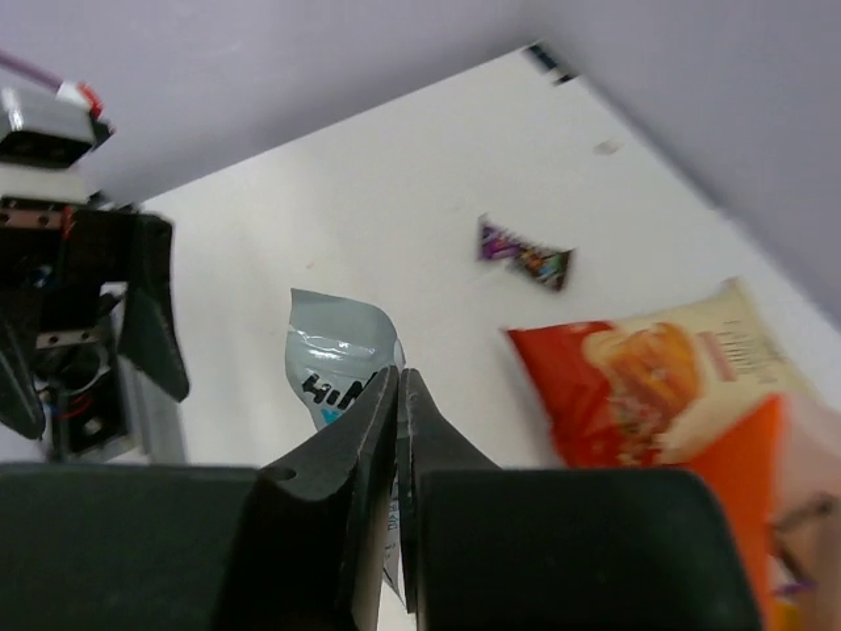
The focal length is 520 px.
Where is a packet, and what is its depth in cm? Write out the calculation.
Pixel: (637, 391)
Edges: (545, 407), (781, 353)
Size in pixels = sqrt((781 - 545)^2 + (407 - 353)^2) = 242 px
Physical size: about 20.5 cm
Depth = focal length * physical size / size in pixels = 520 * 20.5 / 242 = 44.0 cm
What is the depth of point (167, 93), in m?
0.73
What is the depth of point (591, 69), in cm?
78.1
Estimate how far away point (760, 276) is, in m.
0.56
